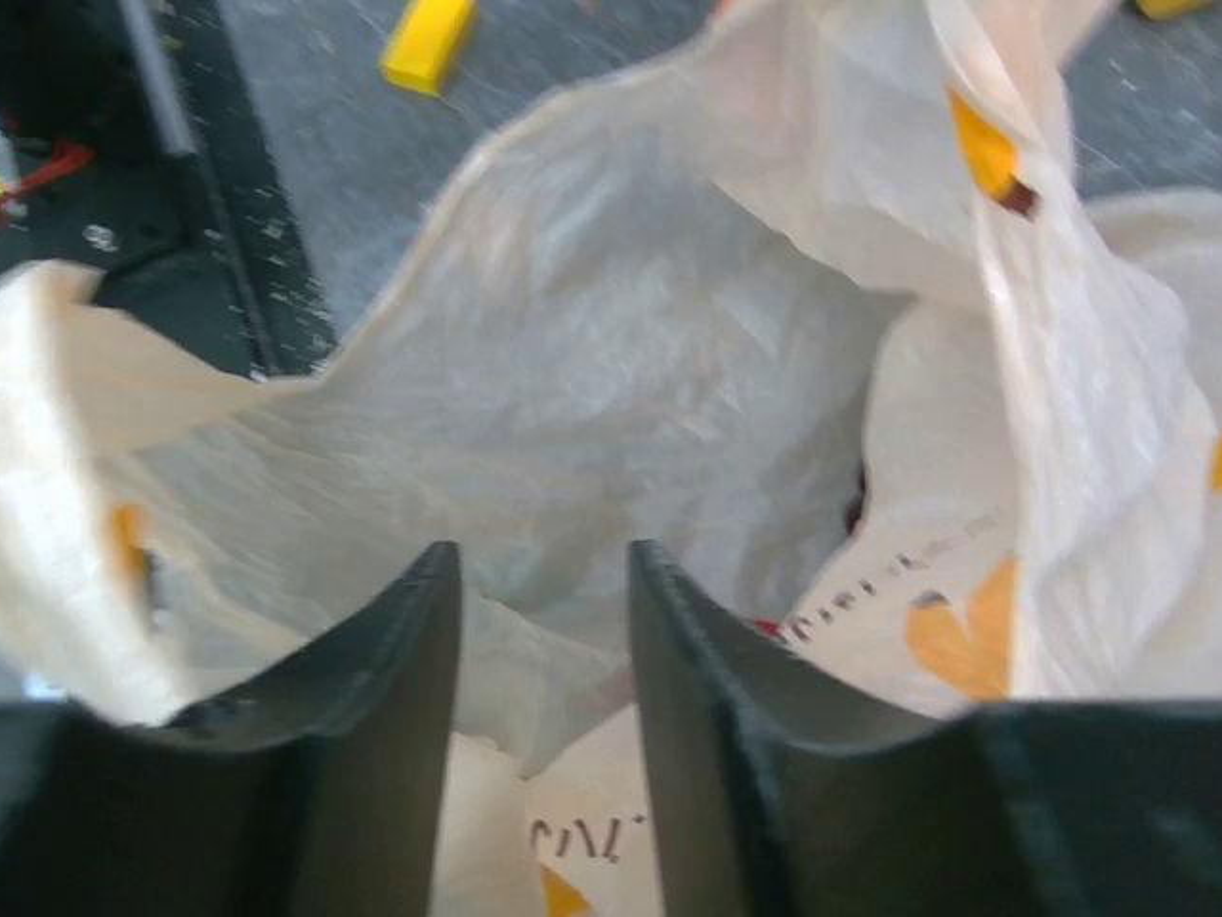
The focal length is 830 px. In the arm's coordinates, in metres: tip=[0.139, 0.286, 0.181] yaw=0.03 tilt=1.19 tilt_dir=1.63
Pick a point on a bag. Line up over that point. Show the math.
Bag: pixel (587, 392)
Where the gripper would land: (584, 637)
Error right in the image ~ 0.002 m
Error up in the image ~ 0.098 m
Image right, in the arm's axes = (cos(yaw), sin(yaw)) = (cos(0.03), sin(0.03)) = (1.000, 0.030)
Image up, in the arm's axes = (-sin(yaw), cos(yaw)) = (-0.030, 1.000)
Move = error right * image right + error up * image up = 0.002 * (1.000, 0.030) + 0.098 * (-0.030, 1.000) = (-0.001, 0.098) m
Target = tip + move = (0.139, 0.286) + (-0.001, 0.098) = (0.138, 0.384) m
Length of the move = sqrt((-0.001)**2 + 0.098**2) = 0.098 m
Already lined up (within 0.02 m)? 0.098 >= 0.02, so no
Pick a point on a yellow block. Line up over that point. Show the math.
Yellow block: pixel (422, 46)
Where the gripper would land: (584, 637)
Error right in the image ~ -0.071 m
Error up in the image ~ 0.265 m
Image right, in the arm's axes = (cos(yaw), sin(yaw)) = (cos(0.03), sin(0.03)) = (1.000, 0.030)
Image up, in the arm's axes = (-sin(yaw), cos(yaw)) = (-0.030, 1.000)
Move = error right * image right + error up * image up = -0.071 * (1.000, 0.030) + 0.265 * (-0.030, 1.000) = (-0.079, 0.263) m
Target = tip + move = (0.139, 0.286) + (-0.079, 0.263) = (0.060, 0.549) m
Length of the move = sqrt((-0.079)**2 + 0.263**2) = 0.275 m
Already lined up (within 0.02 m)? 0.275 >= 0.02, so no
